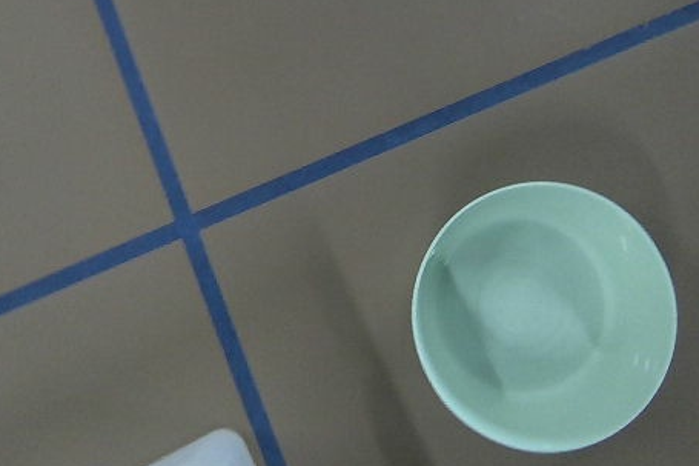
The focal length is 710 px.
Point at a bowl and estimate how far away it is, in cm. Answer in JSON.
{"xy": [546, 306], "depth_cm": 36.6}
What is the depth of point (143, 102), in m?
0.388
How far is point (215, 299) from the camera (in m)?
0.374
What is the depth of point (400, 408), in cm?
36.4
